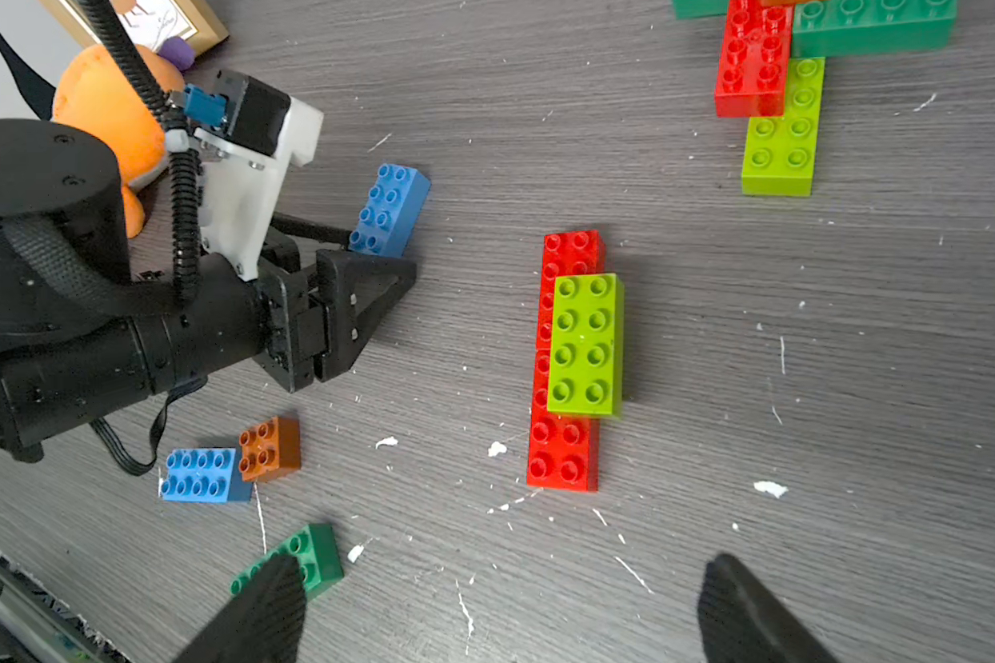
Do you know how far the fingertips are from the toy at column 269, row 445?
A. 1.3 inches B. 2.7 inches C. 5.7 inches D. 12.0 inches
D
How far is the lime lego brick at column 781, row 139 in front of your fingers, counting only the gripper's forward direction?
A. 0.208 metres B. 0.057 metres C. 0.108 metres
A
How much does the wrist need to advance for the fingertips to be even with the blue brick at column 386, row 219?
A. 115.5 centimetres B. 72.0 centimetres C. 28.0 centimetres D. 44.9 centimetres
C
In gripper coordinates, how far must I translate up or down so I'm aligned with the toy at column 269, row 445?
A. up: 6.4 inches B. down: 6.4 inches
B
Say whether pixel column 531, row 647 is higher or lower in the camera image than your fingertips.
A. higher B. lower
B
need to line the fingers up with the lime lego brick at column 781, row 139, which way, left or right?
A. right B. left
A
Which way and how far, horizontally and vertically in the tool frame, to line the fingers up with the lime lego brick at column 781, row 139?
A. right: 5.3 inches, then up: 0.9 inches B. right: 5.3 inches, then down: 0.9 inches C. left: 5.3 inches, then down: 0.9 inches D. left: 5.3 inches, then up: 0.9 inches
A
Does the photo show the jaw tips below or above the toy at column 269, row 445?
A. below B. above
A
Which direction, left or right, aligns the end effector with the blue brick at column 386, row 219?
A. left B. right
A
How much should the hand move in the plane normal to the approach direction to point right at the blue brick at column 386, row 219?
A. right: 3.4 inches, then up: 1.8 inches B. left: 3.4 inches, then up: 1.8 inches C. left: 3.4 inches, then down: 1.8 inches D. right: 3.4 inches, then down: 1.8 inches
C
